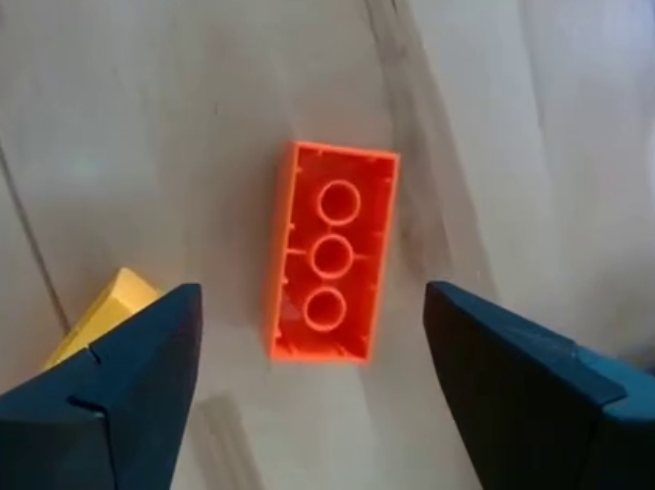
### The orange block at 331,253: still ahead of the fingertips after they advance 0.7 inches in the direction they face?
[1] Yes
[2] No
1

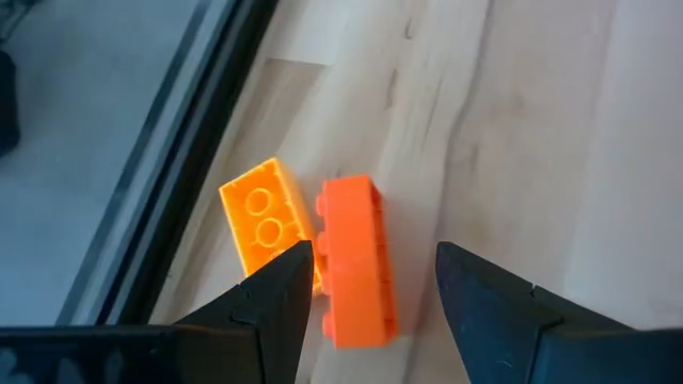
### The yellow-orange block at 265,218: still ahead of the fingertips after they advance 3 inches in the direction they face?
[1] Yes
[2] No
2

